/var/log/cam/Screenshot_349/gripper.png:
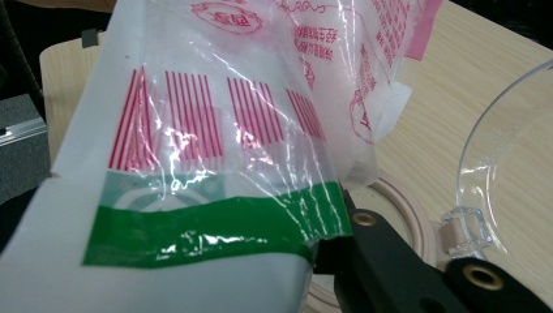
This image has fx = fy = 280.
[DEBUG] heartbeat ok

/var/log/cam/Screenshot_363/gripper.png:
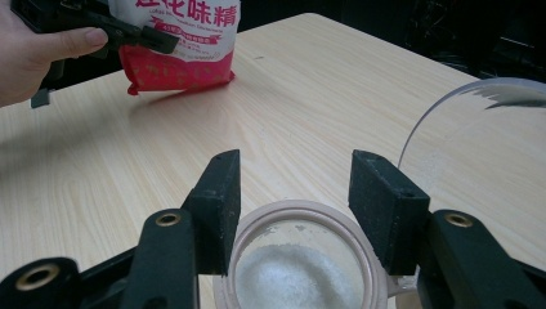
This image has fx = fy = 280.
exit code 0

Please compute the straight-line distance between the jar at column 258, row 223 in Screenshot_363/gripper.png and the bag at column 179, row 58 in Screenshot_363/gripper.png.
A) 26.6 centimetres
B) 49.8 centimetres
A)

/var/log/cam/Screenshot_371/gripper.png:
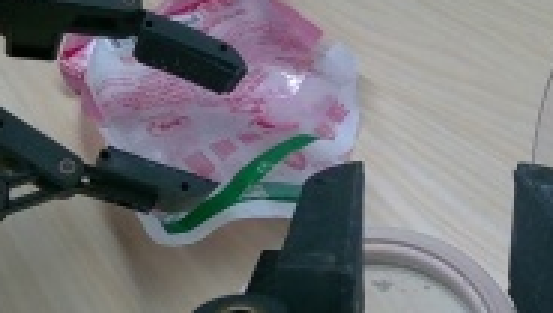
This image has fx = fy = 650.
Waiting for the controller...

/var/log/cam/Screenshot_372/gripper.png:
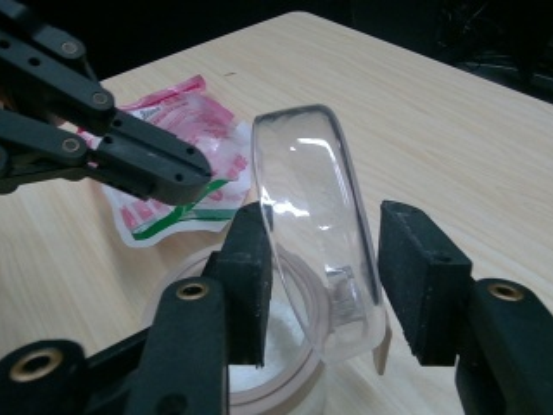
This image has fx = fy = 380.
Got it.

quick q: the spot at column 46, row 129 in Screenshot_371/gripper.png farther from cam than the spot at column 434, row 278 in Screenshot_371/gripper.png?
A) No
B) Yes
B)

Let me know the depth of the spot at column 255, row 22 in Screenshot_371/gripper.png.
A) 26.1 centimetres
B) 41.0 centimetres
B)

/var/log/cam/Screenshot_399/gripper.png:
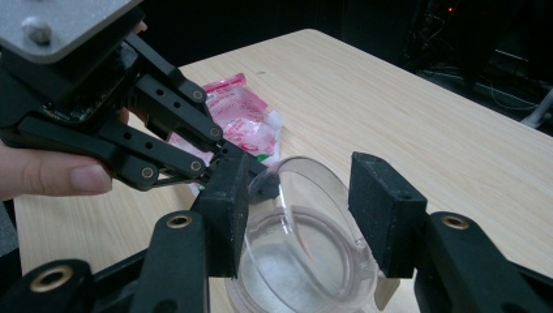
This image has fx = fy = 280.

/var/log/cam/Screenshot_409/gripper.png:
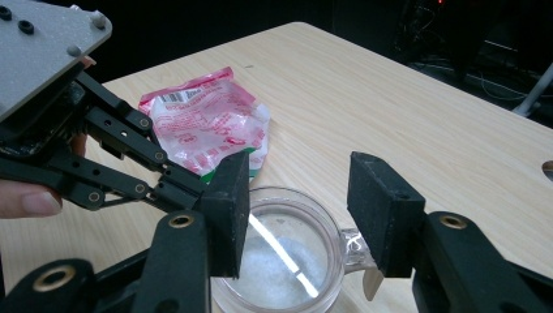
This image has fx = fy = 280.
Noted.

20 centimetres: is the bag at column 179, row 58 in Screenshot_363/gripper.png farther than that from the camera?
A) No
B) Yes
B)

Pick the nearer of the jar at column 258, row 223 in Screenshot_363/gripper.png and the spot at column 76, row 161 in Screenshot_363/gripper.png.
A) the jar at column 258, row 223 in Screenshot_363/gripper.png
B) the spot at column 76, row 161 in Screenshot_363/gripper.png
A)

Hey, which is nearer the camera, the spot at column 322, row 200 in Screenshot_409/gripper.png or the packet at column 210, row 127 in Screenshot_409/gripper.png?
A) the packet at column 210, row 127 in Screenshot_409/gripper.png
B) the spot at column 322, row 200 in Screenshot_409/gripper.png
B)

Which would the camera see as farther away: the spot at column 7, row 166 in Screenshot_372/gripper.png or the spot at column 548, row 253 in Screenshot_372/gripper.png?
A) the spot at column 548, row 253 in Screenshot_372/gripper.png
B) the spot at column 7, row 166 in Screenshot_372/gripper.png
A)

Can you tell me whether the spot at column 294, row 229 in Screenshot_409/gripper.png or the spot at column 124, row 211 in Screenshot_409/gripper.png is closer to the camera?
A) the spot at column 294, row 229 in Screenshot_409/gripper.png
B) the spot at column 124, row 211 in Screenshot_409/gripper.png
A)

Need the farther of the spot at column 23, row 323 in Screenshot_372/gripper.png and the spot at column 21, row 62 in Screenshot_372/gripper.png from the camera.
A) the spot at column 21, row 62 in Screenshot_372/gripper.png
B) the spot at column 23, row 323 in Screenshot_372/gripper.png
B)

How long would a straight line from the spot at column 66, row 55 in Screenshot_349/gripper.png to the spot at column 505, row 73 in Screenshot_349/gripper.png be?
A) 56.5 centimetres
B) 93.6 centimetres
A)

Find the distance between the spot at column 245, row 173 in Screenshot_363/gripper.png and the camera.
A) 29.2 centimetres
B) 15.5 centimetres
A)

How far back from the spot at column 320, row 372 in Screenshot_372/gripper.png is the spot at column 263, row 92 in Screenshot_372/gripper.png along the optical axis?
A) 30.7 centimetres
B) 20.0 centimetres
A)

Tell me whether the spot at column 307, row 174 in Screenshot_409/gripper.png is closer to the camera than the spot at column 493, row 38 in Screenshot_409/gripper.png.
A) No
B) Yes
B)

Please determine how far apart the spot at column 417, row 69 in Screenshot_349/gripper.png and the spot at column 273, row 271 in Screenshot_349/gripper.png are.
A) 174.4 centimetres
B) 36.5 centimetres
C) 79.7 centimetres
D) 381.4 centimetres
B)

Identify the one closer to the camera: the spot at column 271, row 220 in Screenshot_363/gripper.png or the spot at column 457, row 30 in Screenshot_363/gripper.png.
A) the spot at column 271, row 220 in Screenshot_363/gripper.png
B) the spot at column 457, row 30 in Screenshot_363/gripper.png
A)

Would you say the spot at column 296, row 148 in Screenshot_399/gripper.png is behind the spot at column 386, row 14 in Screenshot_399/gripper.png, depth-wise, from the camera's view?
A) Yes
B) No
B)

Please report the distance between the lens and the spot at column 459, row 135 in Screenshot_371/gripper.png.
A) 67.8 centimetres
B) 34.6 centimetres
B)

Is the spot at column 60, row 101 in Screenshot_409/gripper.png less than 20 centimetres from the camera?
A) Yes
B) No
A)

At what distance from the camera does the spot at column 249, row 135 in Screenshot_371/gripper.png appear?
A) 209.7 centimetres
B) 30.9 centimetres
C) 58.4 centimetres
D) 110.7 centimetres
B)

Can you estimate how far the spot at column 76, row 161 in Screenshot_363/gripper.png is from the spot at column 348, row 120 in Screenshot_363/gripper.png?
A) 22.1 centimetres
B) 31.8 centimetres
B)

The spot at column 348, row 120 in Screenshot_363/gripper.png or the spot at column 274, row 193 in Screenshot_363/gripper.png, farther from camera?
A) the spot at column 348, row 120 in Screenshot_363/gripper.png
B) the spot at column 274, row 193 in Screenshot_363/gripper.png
A)

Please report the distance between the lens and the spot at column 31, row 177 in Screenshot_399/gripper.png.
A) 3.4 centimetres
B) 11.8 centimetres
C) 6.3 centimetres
B)

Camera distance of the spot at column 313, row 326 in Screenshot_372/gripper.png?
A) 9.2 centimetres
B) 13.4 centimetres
A)

